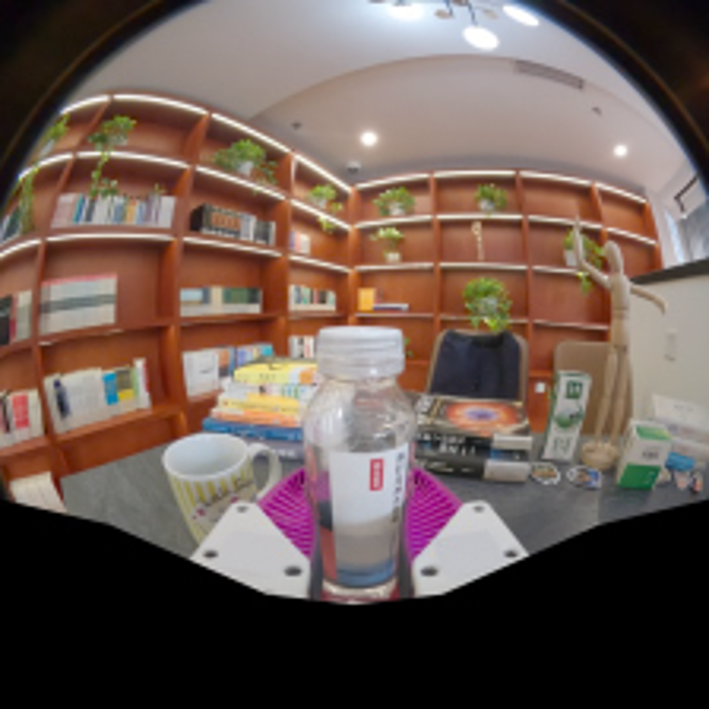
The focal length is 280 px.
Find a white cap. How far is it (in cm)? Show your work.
Location: (359, 346)
Edges: (360, 327), (360, 378)
Apparent size = 378 - 327 = 51 px
Actual size ≈ 2.0 cm
Distance from the camera = focal length × actual size / apparent size = 280 × 2.0 / 51 = 11.0 cm
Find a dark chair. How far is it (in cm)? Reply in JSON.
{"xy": [479, 365], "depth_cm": 89.1}
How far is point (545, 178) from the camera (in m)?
1.543
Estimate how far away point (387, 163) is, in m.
2.101
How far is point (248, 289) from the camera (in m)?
1.641
